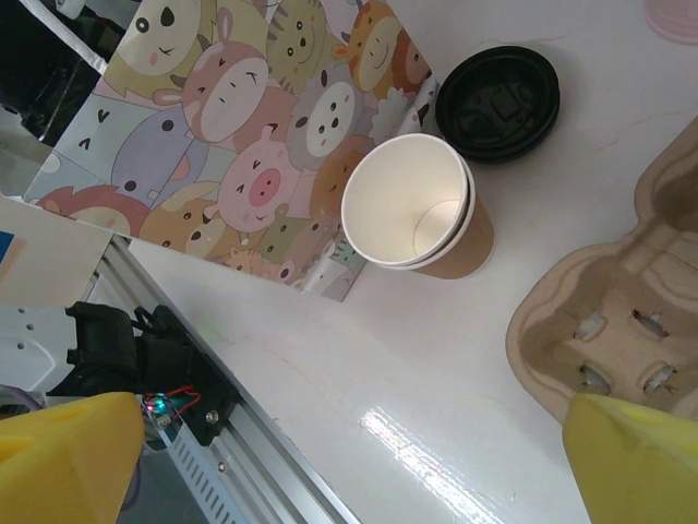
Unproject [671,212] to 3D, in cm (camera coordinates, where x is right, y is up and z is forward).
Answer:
(18.9, 2.9, 24.8)

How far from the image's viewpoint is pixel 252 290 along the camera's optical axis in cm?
47.8

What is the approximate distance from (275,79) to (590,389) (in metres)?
0.255

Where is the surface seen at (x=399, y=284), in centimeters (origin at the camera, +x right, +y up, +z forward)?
(4.6, -1.9, 37.4)

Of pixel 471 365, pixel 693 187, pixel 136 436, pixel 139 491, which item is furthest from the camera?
pixel 139 491

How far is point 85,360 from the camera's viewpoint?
37.2cm

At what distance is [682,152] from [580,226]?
7.9cm

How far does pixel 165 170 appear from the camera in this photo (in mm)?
221

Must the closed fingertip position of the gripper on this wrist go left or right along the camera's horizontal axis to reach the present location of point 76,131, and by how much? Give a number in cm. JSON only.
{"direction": "left", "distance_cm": 11.9}

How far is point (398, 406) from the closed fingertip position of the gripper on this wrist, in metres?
0.269

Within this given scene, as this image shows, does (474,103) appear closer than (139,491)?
Yes

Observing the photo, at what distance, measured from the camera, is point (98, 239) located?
0.690 m

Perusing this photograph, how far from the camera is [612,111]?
31.0cm

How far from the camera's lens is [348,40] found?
0.862 feet

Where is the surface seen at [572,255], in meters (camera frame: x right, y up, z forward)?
(0.134, 0.004, 0.254)

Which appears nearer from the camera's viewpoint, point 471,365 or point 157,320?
point 471,365

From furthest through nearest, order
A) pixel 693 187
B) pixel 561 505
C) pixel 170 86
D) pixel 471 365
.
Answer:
pixel 471 365 > pixel 561 505 > pixel 693 187 > pixel 170 86

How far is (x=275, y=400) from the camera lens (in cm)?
42.0

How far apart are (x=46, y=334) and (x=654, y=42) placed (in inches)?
20.86

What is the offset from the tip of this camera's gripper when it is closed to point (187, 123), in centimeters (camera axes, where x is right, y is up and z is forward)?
(-8.1, 10.3, 12.0)

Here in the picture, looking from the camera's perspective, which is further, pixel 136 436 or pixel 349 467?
pixel 349 467

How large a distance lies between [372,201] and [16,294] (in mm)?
614

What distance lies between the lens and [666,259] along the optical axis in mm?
227

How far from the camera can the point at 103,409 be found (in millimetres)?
82

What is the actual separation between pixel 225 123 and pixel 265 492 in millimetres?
337

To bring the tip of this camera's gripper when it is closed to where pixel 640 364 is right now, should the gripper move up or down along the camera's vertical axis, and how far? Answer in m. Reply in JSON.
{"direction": "down", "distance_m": 0.028}

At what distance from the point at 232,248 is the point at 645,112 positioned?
300 mm
